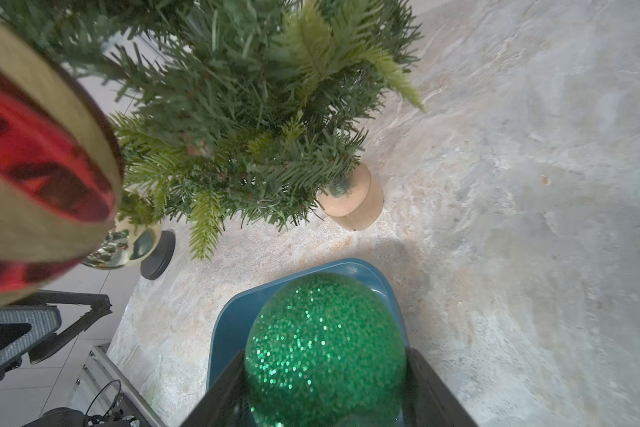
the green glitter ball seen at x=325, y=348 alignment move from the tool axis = 0.00 metres to the left and 0.02 metres up
